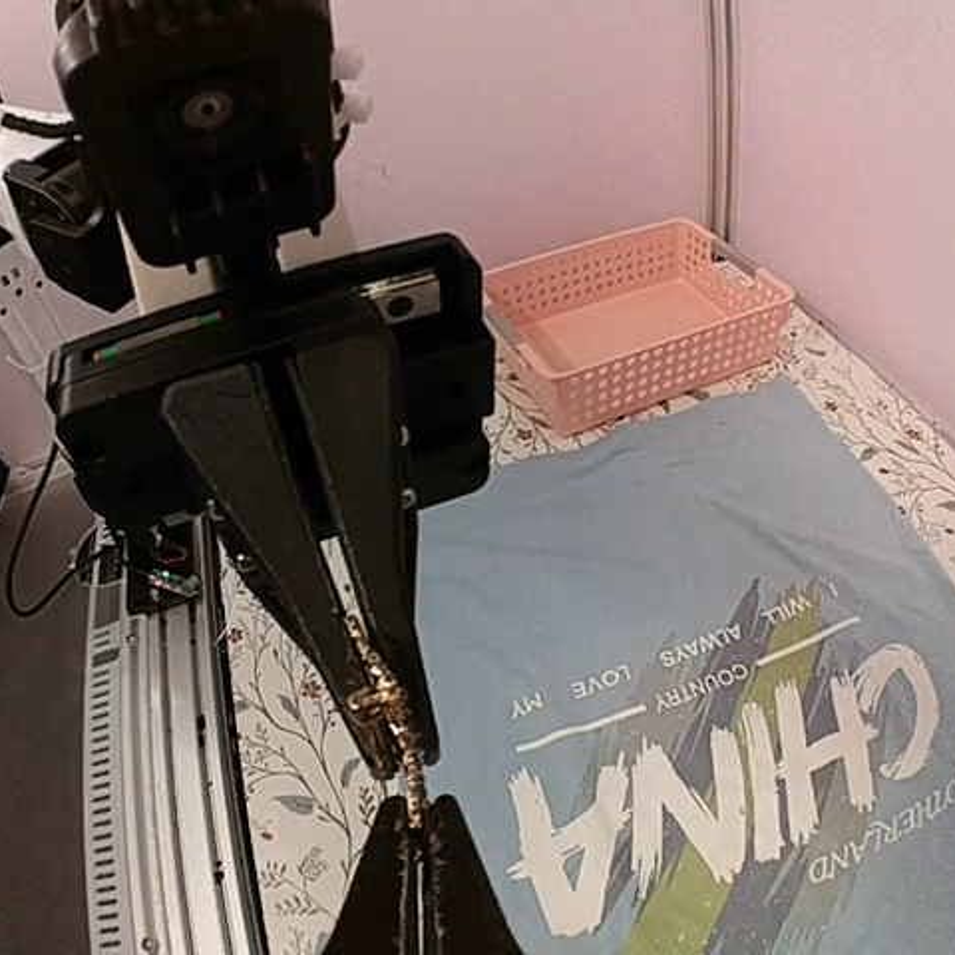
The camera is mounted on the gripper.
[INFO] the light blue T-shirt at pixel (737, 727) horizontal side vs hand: right
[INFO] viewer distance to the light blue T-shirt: 0.408 meters
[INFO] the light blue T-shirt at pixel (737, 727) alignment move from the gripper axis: right 0.223 meters, then down 0.244 meters
